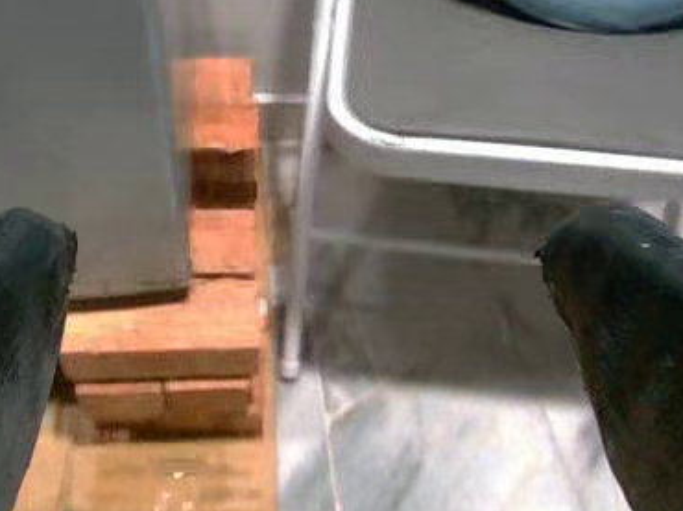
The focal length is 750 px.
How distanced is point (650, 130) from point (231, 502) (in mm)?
584

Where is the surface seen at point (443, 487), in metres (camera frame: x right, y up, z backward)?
(0.115, -0.265, -0.896)

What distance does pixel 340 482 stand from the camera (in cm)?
88.9

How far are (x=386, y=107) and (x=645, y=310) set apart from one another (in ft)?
2.055

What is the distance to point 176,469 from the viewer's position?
874 mm

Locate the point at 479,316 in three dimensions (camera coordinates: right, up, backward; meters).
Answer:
(0.181, -0.079, -1.030)

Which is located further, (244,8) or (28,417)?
(244,8)

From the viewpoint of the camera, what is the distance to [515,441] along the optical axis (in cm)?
93.4

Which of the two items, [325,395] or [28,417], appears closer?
[28,417]

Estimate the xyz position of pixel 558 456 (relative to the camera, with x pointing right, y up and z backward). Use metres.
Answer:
(0.251, -0.233, -0.927)

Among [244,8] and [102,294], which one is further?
[244,8]

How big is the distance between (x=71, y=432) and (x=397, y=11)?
0.618 meters

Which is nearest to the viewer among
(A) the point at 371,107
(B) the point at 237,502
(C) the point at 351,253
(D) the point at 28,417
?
(D) the point at 28,417

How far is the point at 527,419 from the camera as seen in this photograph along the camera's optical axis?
95.0 centimetres

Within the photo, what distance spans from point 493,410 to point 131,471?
0.442 meters

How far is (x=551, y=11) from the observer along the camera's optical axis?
2.503ft

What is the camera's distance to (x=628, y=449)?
0.296 ft

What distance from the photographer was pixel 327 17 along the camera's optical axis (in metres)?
0.788

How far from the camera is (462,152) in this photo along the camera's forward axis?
0.655 m

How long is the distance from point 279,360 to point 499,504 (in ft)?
1.005

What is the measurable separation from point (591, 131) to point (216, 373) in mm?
438

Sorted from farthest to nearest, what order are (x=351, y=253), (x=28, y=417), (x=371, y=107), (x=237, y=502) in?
(x=351, y=253) → (x=237, y=502) → (x=371, y=107) → (x=28, y=417)

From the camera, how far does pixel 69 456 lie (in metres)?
0.869
